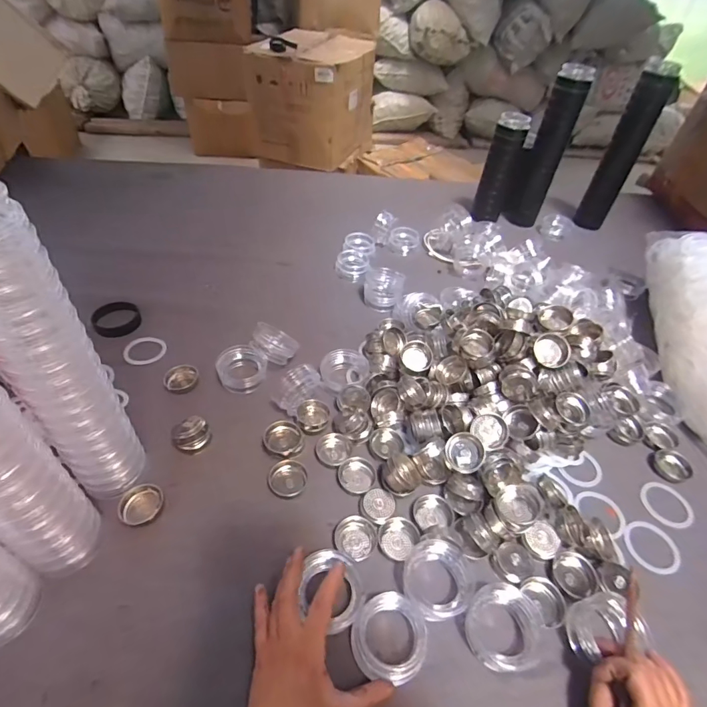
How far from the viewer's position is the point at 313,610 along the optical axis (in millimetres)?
366

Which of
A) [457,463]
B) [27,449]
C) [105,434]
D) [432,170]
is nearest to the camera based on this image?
[27,449]

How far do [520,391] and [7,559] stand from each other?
21.94 inches

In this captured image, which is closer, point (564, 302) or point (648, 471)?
point (648, 471)

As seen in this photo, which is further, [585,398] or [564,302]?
[564,302]

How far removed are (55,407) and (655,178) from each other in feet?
5.024

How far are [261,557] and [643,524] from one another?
0.447 metres

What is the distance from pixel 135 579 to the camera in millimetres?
422

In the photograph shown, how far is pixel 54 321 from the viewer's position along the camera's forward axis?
34.2cm

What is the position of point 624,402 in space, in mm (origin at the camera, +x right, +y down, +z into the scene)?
(367, 67, 576)

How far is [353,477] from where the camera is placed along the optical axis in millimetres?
517

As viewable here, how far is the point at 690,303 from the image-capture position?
0.675m

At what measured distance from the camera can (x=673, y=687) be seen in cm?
35.3

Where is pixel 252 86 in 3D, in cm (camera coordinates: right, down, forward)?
(-44.0, -116.7, 186.0)

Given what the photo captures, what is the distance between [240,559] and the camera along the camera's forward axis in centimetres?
44.0

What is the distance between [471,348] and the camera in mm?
587

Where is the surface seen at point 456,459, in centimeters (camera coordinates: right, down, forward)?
(12.5, 12.9, 51.8)

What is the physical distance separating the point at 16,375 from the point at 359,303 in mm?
517

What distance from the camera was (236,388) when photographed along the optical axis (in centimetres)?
60.7

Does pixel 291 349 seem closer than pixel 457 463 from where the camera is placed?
No

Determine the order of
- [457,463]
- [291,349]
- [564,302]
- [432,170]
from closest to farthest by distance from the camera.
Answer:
[457,463]
[291,349]
[564,302]
[432,170]

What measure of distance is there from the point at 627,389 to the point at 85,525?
0.666 metres

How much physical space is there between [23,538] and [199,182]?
0.960 metres
